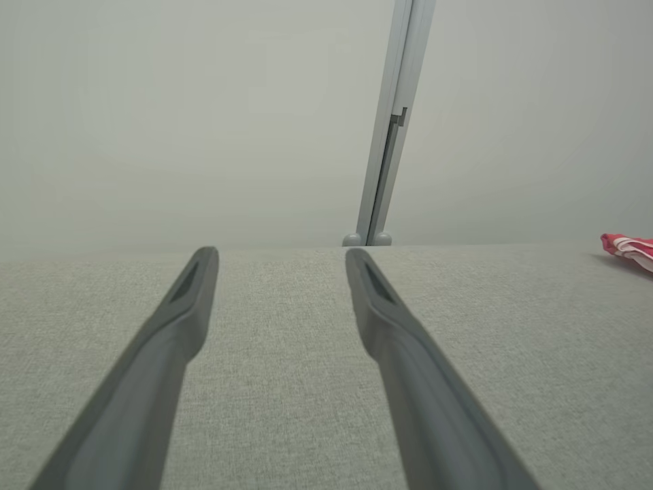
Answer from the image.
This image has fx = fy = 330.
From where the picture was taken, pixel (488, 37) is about 23.1 in away.
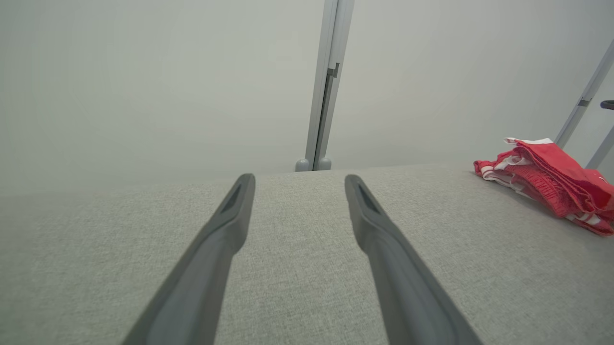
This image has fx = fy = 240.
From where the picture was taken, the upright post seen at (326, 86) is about 23.4 in away.
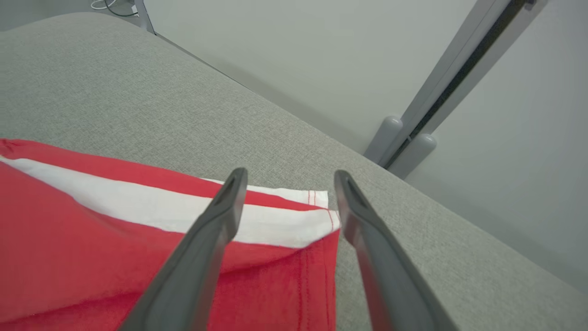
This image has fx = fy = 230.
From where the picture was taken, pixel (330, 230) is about 7.0 in away.
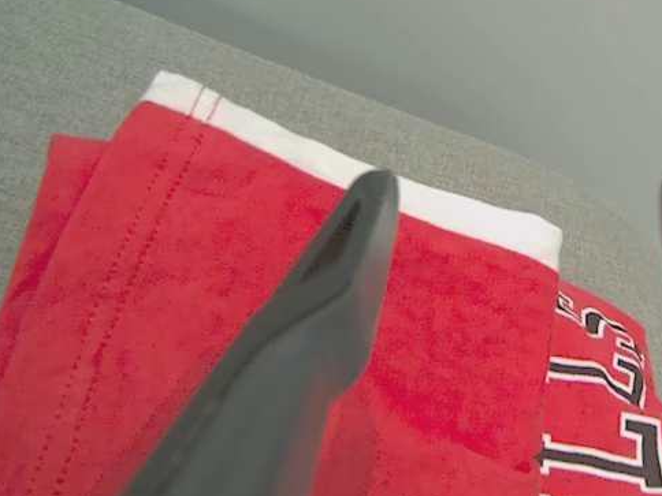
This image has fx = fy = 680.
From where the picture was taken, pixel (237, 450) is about 2.9 in away.
